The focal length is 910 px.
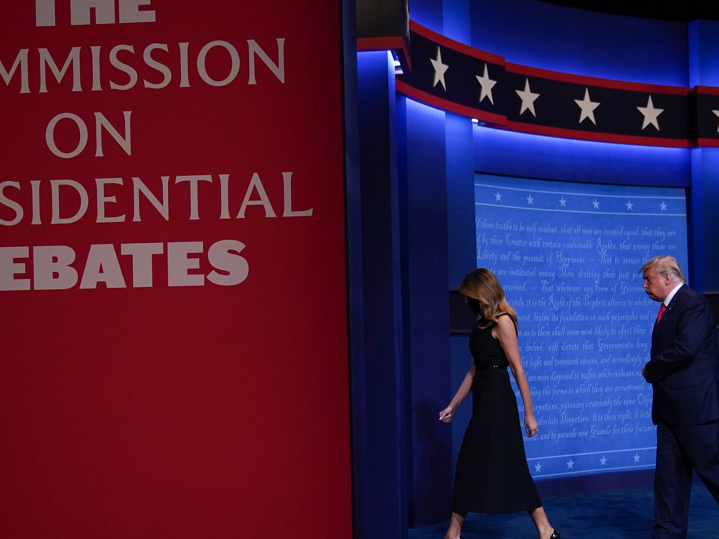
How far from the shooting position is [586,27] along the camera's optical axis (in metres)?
7.92

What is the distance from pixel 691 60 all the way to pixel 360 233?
7862mm

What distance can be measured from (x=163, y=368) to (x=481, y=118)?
5767 mm

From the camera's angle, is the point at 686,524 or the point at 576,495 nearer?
the point at 686,524

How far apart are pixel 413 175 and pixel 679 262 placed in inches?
132

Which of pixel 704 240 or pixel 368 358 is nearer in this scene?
pixel 368 358

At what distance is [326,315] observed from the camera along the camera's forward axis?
133 centimetres

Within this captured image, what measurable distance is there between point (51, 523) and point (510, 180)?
6.42m

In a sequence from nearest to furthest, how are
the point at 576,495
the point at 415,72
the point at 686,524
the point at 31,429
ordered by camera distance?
the point at 31,429, the point at 686,524, the point at 415,72, the point at 576,495

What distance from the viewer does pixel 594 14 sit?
797cm

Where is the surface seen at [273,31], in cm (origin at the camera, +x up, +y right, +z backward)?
(36, -13, -136)

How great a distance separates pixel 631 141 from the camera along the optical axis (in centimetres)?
788

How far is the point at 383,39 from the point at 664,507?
3037mm

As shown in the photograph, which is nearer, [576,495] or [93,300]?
[93,300]

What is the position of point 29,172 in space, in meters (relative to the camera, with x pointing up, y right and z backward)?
(0.15, -0.50, -1.37)

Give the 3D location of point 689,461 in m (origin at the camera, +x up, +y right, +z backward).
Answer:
(-1.06, 1.82, -5.07)

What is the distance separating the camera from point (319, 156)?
1.34m

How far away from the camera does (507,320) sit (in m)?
5.11

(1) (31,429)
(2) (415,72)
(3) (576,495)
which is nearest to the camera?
(1) (31,429)

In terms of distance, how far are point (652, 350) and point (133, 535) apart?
4.22 m

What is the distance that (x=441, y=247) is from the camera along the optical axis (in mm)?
6293

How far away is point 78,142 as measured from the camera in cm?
137

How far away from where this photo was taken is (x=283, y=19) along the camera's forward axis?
1.36 m
